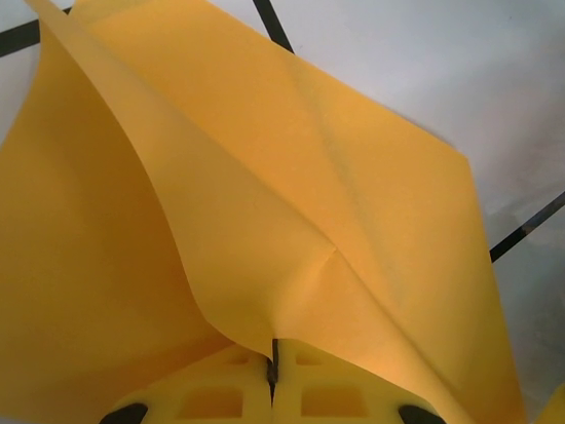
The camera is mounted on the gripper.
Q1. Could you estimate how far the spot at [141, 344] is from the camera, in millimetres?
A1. It's about 83 mm away.

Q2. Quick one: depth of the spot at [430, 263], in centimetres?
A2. I'd say 11 cm.

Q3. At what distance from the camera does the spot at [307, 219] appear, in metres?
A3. Roughly 0.10 m from the viewpoint.

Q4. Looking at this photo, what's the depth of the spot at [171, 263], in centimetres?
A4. Somewhere near 8 cm.

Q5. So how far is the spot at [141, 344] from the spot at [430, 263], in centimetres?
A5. Straight line: 8 cm.

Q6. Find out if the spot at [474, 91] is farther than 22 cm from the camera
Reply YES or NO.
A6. NO

